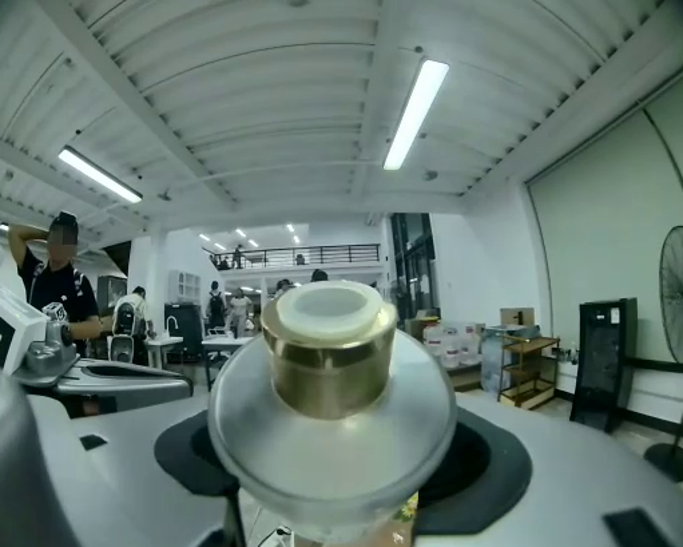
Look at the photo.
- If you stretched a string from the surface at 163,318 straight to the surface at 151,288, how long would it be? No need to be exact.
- 0.6 m
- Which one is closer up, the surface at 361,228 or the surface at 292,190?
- The surface at 292,190
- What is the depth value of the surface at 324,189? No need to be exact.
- 2.9 m
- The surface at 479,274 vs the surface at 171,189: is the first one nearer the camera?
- No
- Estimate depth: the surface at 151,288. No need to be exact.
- 2.5 m
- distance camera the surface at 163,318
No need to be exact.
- 2.7 m
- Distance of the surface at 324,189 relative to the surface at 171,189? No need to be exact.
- 2.2 m
